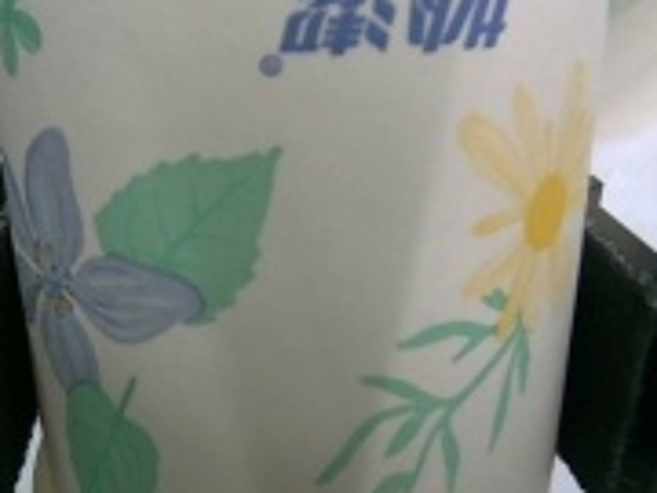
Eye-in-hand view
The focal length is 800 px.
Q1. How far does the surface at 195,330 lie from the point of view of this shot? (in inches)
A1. 2.8 inches.

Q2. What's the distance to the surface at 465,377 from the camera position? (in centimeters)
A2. That's 7.6 centimeters.

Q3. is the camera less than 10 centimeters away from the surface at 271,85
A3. yes

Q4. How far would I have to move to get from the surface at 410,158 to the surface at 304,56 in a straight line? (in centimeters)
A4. Straight line: 1.2 centimeters.

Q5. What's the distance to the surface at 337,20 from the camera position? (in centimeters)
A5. Approximately 6.1 centimeters.

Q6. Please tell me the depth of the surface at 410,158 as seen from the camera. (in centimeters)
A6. It's about 6.6 centimeters away.

